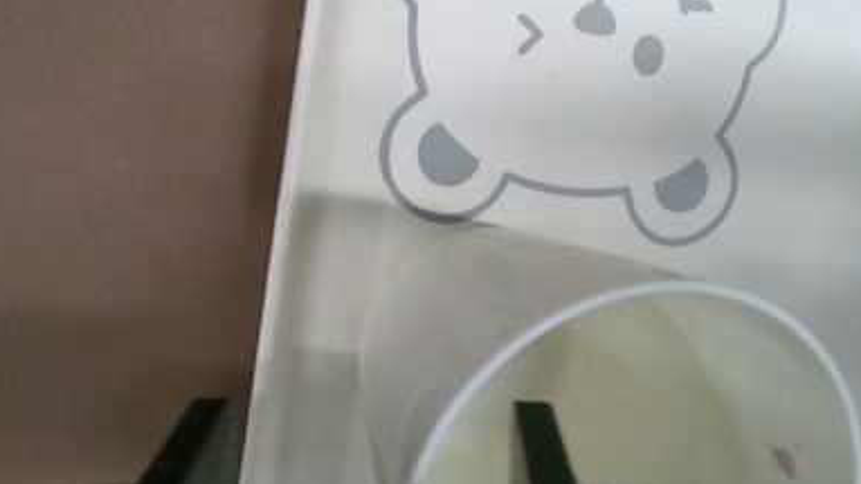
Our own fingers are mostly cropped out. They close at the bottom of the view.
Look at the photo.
[INFO] jaws-to-tray at [630, 19] translation: Right 60 millimetres / up 89 millimetres / forward 53 millimetres
[INFO] up-down alignment to the cup at [704, 408], tool frame: Up 7 millimetres
[INFO] L/R of the cup at [704, 408] w.r.t. gripper: Right
